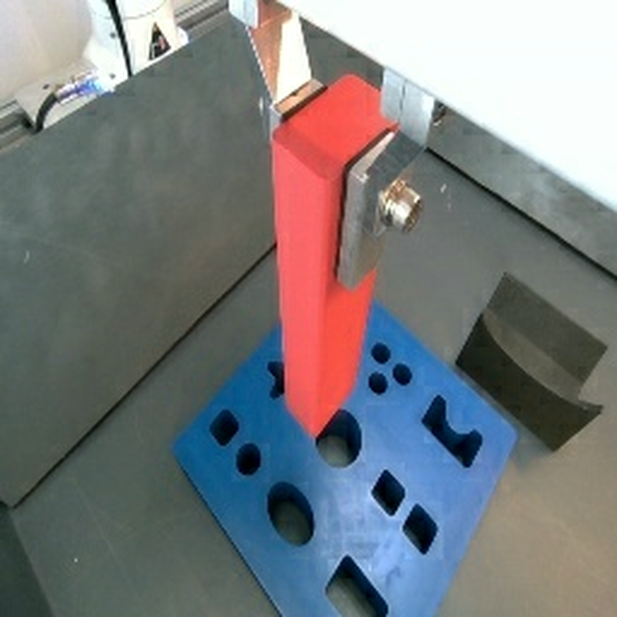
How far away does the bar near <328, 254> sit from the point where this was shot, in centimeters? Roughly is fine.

Around 14 cm.

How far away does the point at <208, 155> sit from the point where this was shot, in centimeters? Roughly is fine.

Around 45 cm.

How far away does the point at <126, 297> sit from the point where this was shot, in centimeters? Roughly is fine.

Around 40 cm.

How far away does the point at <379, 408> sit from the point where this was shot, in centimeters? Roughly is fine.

Around 36 cm.

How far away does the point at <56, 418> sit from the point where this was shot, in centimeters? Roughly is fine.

Around 37 cm.

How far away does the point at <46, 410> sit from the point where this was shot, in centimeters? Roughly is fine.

Around 36 cm.

